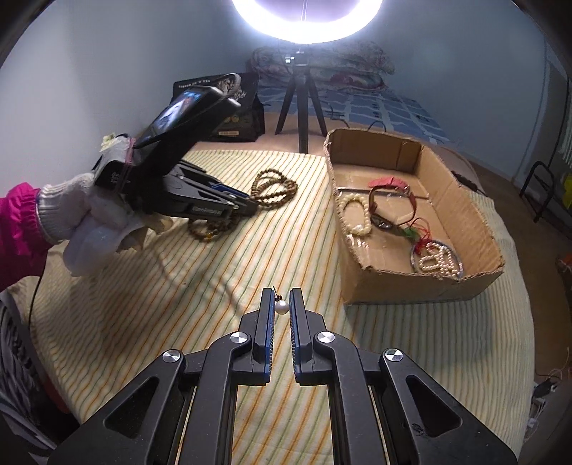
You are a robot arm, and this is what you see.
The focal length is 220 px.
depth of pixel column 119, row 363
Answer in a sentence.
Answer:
It's 13.8 centimeters away.
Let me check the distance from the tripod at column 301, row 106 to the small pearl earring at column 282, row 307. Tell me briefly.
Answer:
About 35.9 centimeters, straight-line.
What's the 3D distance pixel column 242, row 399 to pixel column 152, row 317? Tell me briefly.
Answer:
Close to 11.4 centimeters.
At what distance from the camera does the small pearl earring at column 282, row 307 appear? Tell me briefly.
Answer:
11.8 centimeters, roughly.
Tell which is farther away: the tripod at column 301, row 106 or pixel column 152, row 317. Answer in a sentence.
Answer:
The tripod at column 301, row 106 is the farther one.
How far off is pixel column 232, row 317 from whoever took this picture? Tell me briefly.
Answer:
Estimated at 17.9 centimeters.
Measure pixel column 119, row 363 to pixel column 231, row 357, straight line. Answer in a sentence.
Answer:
I'd say 17.2 centimeters.
